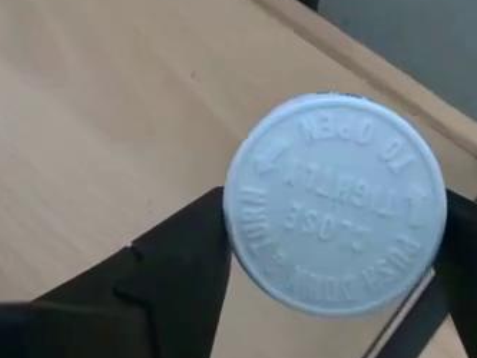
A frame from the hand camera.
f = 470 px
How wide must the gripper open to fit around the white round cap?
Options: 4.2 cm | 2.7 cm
4.2 cm
